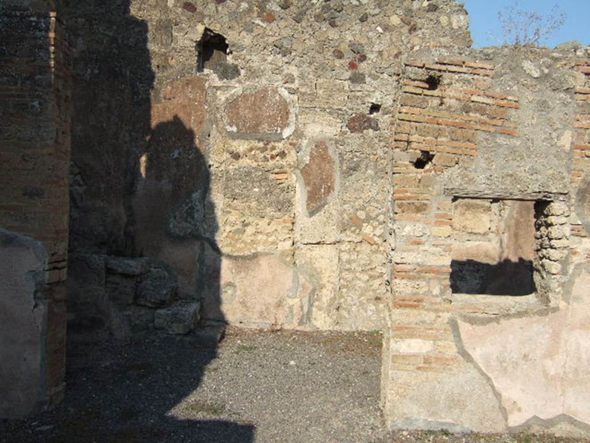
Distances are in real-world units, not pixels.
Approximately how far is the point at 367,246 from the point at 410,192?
240cm

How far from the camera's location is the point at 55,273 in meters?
3.77

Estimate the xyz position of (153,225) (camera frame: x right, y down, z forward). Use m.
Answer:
(-1.60, 0.05, 5.89)

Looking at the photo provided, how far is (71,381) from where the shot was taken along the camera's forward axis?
423 cm

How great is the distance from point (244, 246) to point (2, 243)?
2.74 meters

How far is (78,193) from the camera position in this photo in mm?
5855

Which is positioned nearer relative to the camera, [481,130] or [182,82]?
[481,130]

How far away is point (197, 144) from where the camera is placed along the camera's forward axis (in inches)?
234

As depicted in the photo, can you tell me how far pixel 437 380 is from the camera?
354 centimetres

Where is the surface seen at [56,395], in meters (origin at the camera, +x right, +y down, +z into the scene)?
(-1.75, 1.28, 3.82)

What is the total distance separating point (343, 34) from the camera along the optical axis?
5992mm

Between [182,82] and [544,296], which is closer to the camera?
[544,296]

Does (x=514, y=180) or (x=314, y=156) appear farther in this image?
(x=314, y=156)

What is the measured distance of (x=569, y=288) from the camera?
3.64 metres

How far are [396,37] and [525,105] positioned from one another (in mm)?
2711

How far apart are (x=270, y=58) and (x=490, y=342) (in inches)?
156

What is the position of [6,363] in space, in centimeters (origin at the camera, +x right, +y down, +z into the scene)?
(-201, 98, 362)

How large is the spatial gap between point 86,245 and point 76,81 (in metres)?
1.85

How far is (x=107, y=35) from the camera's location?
5863mm

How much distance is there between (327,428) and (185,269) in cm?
279

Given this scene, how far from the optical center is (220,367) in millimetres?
4785
